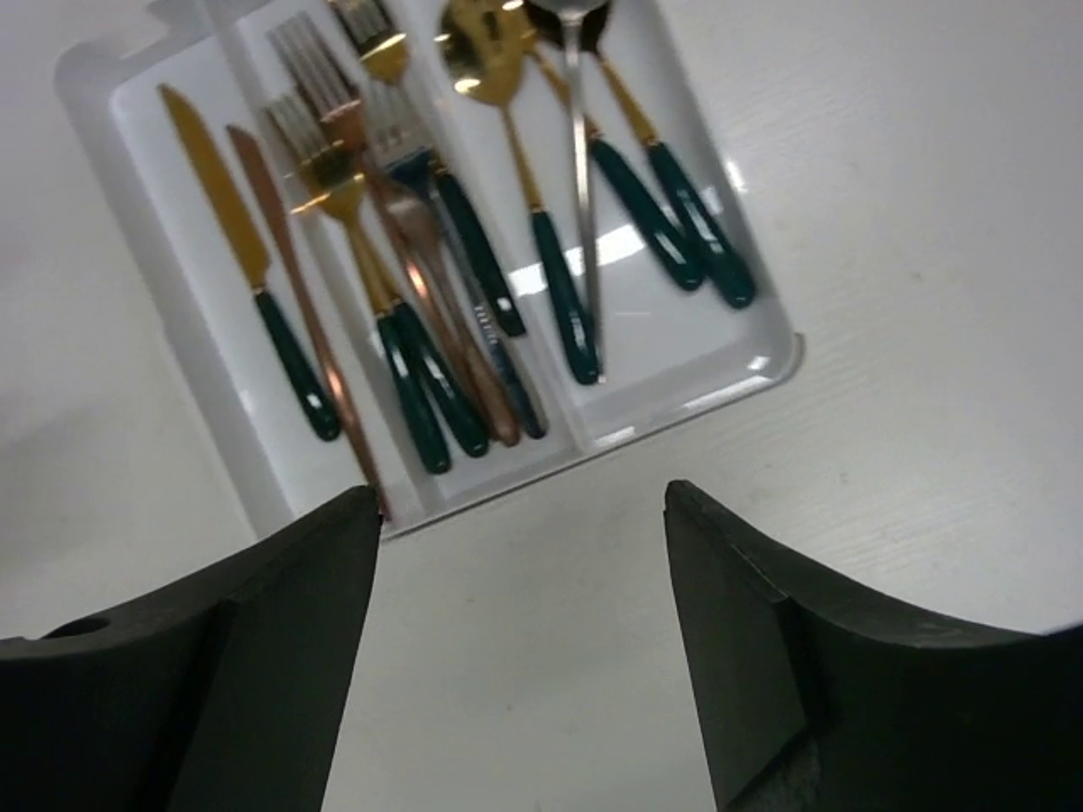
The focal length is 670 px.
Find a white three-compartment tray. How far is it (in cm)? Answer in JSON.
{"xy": [686, 354], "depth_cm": 31.9}
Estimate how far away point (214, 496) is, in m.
0.36
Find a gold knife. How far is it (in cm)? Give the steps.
Position in the image: (205, 156)
Edge pixels: (175, 89), (334, 439)
Apparent span = sqrt((334 - 175)^2 + (439 - 89)^2) = 384 px
Real span ≈ 19.1 cm
Distance = focal length * real span / apparent span = 670 * 19.1 / 384 = 33.3 cm
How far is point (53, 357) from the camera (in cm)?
35.8
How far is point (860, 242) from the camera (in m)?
0.31
